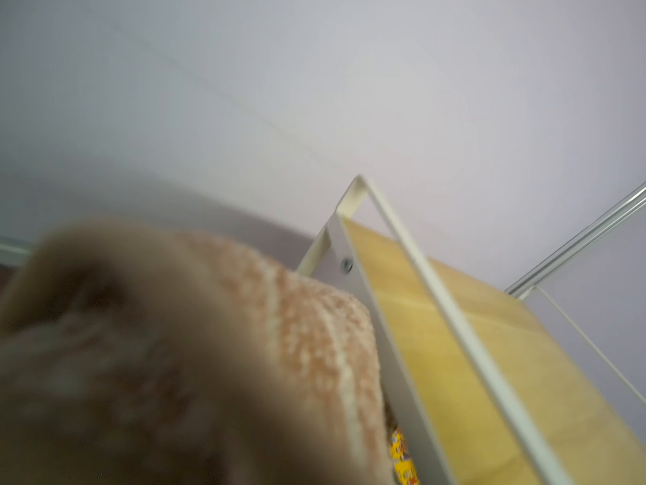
Comparing the spot at pixel (x=417, y=184) and the spot at pixel (x=365, y=20), the smaller distance from the camera belongs to the spot at pixel (x=365, y=20).
Comparing the spot at pixel (x=515, y=239) and the spot at pixel (x=292, y=178), the smaller distance from the camera belongs to the spot at pixel (x=292, y=178).
The camera is separated from the spot at pixel (x=132, y=150) by 33.3 centimeters.
From the lens, the spot at pixel (x=494, y=78) is about 37.1 centimeters away.
The distance of the spot at pixel (x=365, y=20) from the spot at pixel (x=292, y=178) is about 19.2 centimeters.
